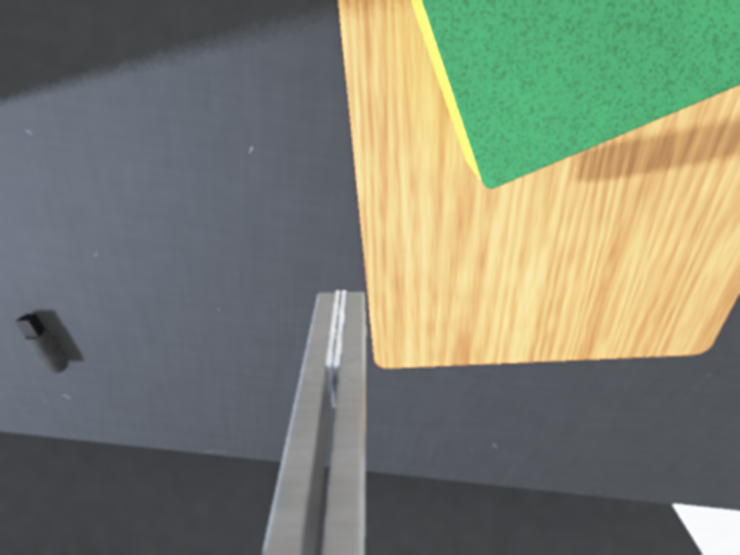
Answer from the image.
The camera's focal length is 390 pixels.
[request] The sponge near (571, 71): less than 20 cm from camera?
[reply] Yes.
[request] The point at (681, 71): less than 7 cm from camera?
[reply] No.
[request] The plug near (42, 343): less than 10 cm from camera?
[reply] No.
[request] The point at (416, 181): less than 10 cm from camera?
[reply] No.
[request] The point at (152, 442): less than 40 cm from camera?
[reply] Yes.
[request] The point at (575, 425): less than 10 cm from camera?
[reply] No.
